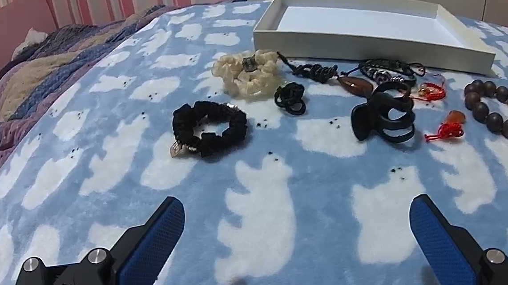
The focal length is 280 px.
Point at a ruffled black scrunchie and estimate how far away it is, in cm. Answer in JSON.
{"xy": [187, 116], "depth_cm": 21.9}
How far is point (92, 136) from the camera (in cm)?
22.3
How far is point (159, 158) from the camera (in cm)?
20.5
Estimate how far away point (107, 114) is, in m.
0.252
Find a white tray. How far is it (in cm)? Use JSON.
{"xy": [304, 24], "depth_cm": 43.3}
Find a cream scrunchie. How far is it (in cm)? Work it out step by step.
Pixel: (262, 82)
Opposite edges: (222, 78), (278, 71)
Span in the image = √((278 - 222)² + (78 - 71)²) = 56 px
True span ≈ 5.7 cm
Depth = focal length · true span / span in the image = 280 · 5.7 / 56 = 28.5 cm
